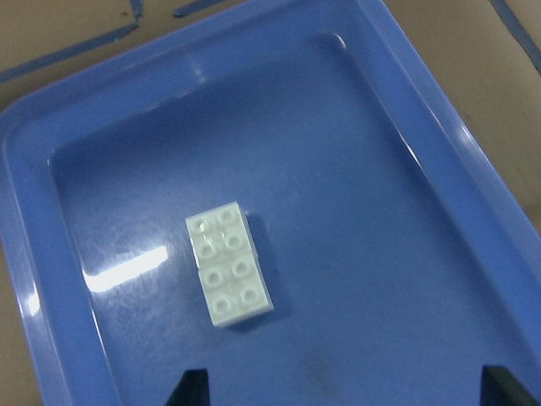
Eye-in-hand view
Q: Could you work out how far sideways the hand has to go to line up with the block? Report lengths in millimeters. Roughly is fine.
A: left by 53 millimeters
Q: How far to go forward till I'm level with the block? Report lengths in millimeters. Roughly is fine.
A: 87 millimeters
